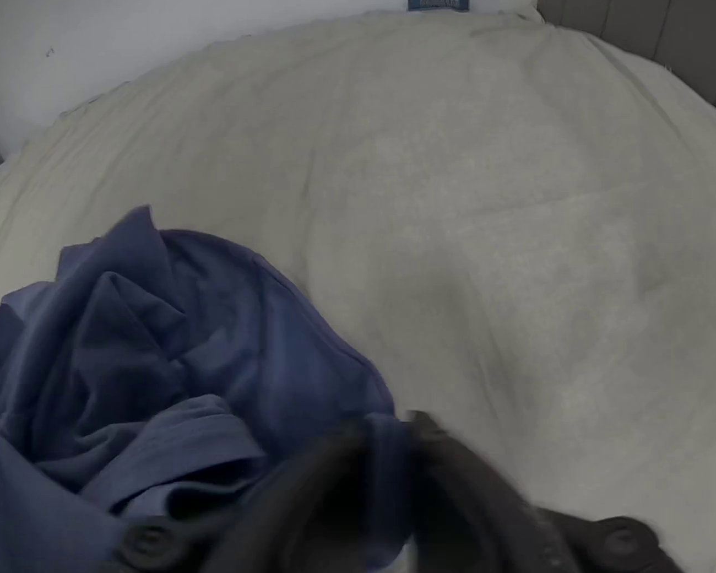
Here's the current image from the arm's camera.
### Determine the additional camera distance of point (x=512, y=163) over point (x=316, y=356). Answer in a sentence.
I'd say 1.9 in.

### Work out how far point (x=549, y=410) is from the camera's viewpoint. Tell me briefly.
Looks like 4.1 in.

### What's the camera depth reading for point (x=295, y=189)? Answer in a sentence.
It's roughly 7.3 in from the lens.

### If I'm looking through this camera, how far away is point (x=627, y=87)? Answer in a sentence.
The depth is 8.9 in.

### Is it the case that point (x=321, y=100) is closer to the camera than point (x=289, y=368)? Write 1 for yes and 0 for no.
0

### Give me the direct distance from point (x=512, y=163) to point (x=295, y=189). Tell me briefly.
roughly 5.5 in

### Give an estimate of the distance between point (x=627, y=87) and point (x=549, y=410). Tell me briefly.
15.7 in or so.

